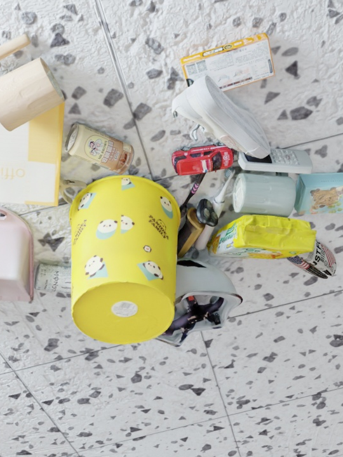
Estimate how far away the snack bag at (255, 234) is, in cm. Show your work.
Edges: (212, 236), (316, 241)
True size ~ 21.6 cm
Size in pixels = sqrt((316 - 212)**2 + (241 - 236)**2) = 104 px
Focal length ~ 580 px
Distance = focal length * true size / size in pixels = 580 * 21.6 / 104 = 120.5 cm
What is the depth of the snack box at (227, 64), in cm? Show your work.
Edges: (184, 79), (271, 53)
True size ~ 15.6 cm
Size in pixels = sqrt((271 - 184)**2 + (79 - 53)**2) = 91 px
Distance = focal length * true size / size in pixels = 580 * 15.6 / 91 = 99.4 cm
